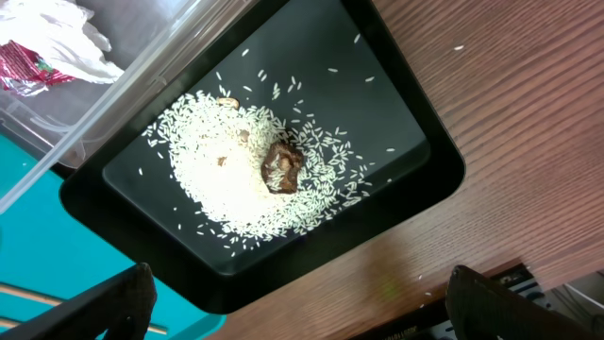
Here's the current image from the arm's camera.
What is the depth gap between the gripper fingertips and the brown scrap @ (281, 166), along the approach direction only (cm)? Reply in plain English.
Counting only the direction the gripper points, the brown scrap @ (281, 166) is ahead of the jaw tips by 14.7 cm.
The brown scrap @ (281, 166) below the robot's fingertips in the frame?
No.
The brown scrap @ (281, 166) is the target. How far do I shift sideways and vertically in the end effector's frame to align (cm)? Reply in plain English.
In the gripper's frame, pointing the fingers straight at the brown scrap @ (281, 166) calls for a shift of 1.5 cm to the left and 2.7 cm down.
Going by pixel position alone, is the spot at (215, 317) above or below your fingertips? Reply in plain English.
The spot at (215, 317) appears below the fingertips in the picture.
